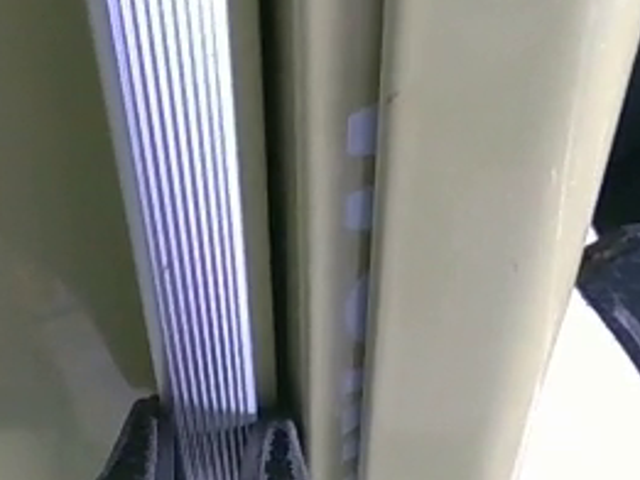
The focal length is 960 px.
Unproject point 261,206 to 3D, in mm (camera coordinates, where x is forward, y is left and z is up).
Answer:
(118, 7, 4)

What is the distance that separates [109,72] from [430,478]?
0.081 meters

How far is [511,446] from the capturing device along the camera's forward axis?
0.145 m

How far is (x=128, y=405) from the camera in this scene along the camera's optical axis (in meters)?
0.141

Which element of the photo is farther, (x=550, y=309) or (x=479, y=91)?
(x=550, y=309)

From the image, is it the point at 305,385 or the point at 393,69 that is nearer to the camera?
the point at 393,69

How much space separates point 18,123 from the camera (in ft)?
0.359

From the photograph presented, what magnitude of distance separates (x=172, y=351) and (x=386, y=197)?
0.115ft

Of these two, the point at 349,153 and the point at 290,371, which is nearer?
the point at 349,153

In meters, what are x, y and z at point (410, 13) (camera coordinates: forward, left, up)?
(0.096, -0.009, 0.022)

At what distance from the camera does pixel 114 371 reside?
0.136m

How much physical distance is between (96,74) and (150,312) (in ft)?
0.100

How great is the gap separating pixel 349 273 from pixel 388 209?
1.2cm

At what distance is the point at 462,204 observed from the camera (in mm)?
112

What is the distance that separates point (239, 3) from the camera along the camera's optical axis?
0.099 m

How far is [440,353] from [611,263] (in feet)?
0.144

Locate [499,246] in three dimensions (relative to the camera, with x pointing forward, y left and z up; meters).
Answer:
(0.117, -0.021, -0.001)

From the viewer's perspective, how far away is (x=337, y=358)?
130 millimetres

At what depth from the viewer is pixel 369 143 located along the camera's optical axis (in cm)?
10.8

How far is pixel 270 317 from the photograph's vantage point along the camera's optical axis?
13.1 cm

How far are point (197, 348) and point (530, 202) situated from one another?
4.6 cm
